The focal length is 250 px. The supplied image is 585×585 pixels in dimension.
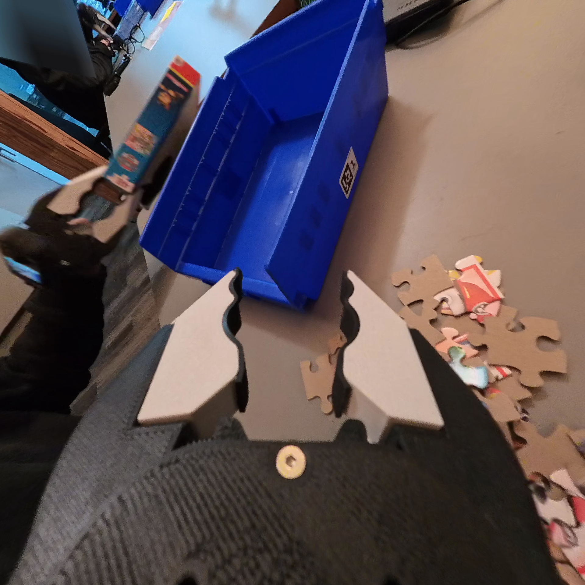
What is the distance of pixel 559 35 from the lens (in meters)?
0.212

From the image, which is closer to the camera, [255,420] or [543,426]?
[543,426]

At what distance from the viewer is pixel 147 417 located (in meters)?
0.061

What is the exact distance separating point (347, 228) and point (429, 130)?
0.414ft

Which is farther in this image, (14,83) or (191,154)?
(14,83)

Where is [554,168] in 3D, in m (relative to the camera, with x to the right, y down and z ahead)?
(0.198, -0.093, 0.185)

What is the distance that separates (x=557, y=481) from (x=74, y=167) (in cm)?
201.7

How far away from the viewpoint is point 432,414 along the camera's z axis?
0.063 m

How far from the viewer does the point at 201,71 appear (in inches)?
22.86

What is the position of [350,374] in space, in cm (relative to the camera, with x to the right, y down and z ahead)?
(1.7, 2.4, 7.3)

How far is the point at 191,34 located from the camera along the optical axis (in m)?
0.727

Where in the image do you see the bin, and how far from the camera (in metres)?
[269,158], 0.376 metres

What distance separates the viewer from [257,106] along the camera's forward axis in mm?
364

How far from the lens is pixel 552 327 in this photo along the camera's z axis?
0.522 ft

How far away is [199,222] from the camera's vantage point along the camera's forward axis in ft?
1.093

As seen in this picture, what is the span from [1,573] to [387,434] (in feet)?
1.218

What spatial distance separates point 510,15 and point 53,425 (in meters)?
0.736

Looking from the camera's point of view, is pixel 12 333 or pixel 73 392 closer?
pixel 73 392
